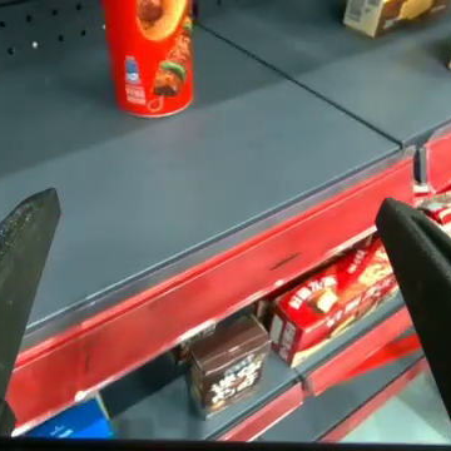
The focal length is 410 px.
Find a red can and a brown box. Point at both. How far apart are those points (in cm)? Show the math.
Red can: at (152, 57), depth: about 29.9 cm
Brown box: at (227, 363), depth: about 47.6 cm
Gap across the image: about 28.9 cm
Depth gap = 47.6 - 29.9 = 17.7 cm
Straight-line distance = sqrt(gap across the image^2 + depth gap^2) = sqrt(28.9^2 + 17.7^2) = 33.9 cm
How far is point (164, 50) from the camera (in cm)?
29.8
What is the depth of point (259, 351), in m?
0.494
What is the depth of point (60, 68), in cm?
39.1
